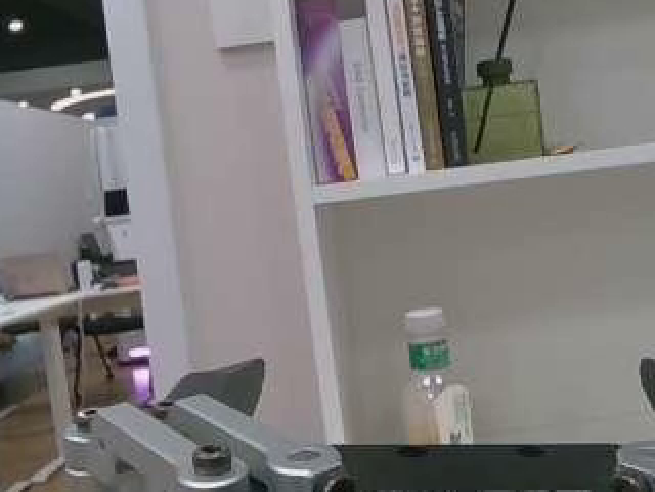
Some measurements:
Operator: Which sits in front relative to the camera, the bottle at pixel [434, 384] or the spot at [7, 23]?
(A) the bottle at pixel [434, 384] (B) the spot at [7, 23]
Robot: A
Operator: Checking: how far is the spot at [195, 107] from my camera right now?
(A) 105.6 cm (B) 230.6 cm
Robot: A
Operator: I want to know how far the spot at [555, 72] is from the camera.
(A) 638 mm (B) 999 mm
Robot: B
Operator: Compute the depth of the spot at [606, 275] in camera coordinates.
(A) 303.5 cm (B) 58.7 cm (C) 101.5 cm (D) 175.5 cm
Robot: C
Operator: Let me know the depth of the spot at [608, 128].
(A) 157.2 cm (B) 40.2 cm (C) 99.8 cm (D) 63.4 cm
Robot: C
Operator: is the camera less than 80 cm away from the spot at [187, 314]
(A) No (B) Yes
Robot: A
